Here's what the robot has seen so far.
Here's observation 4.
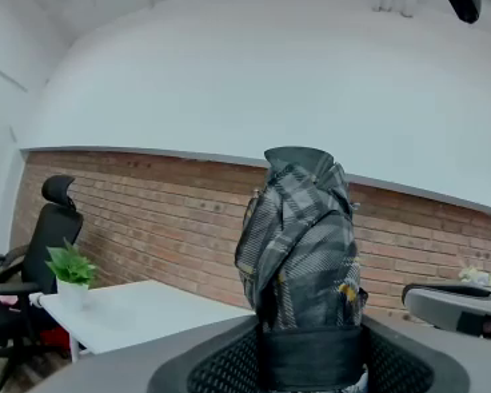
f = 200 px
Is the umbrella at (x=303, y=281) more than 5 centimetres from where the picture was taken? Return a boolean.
True
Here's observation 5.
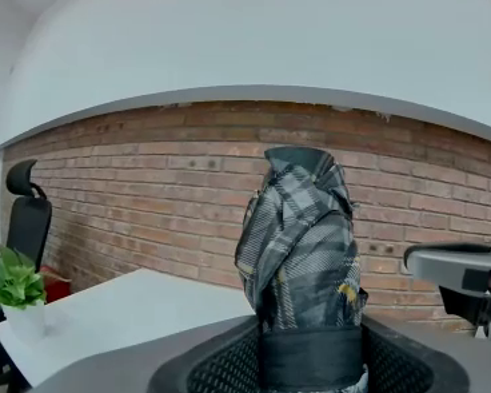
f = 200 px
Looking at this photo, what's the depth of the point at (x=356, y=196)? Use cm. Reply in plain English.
I'd estimate 62.0 centimetres.
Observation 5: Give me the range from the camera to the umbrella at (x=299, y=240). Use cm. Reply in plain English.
That's 9.3 centimetres.
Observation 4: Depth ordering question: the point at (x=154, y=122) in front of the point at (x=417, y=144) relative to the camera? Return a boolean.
False
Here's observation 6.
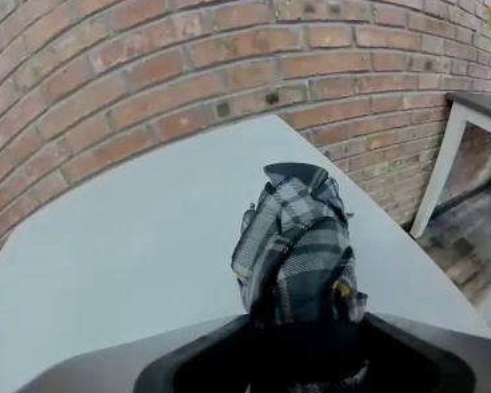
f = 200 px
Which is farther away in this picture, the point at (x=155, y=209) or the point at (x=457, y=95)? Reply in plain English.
The point at (x=457, y=95) is more distant.
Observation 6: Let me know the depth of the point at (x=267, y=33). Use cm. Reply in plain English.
Approximately 37.8 centimetres.
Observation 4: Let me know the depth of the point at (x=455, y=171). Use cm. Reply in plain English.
That's 59.5 centimetres.
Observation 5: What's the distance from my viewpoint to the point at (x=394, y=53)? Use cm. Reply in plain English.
It's roughly 46.3 centimetres from the lens.
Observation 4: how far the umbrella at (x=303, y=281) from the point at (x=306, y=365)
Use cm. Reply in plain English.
Roughly 4.3 centimetres in a straight line.
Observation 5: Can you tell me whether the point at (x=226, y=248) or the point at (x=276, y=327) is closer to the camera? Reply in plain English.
The point at (x=276, y=327), it seems.
